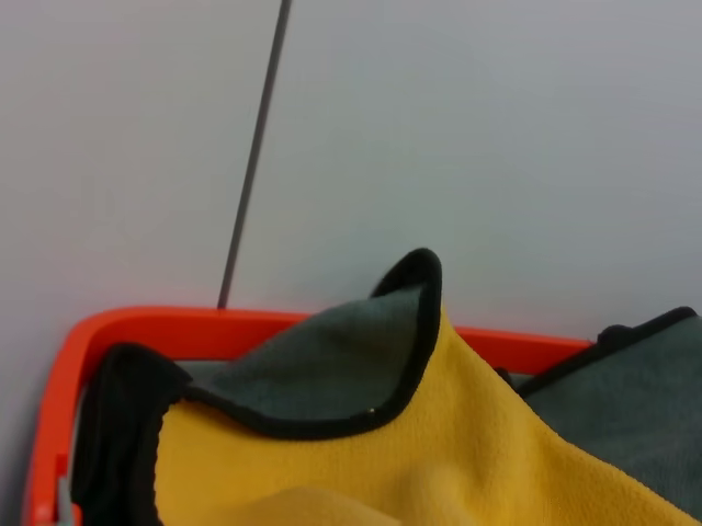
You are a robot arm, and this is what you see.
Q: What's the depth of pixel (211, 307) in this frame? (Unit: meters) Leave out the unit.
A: 0.308
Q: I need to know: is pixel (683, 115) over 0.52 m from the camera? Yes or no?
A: No
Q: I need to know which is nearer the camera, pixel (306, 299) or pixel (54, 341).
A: pixel (54, 341)
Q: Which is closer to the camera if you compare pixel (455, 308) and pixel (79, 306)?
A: pixel (79, 306)
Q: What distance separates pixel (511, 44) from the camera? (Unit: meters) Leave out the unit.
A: 0.333
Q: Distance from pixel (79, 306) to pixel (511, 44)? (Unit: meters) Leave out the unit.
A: 0.236
